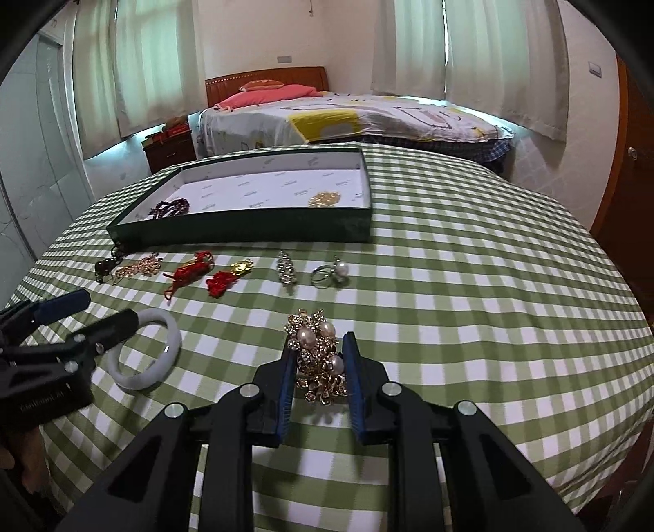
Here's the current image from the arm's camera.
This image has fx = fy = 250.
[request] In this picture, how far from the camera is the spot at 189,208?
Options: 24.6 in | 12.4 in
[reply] 12.4 in
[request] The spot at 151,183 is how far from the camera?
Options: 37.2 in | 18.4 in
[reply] 18.4 in
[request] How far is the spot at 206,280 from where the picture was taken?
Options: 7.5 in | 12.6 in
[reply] 7.5 in
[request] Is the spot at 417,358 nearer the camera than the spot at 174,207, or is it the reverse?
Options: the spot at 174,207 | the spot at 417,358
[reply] the spot at 417,358
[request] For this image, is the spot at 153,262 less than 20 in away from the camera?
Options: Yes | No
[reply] Yes
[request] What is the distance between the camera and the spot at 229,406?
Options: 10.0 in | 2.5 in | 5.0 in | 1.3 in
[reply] 2.5 in
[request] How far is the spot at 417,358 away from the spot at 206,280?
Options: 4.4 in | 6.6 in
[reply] 6.6 in
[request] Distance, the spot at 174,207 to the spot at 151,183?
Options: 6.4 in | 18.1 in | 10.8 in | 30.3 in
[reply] 10.8 in
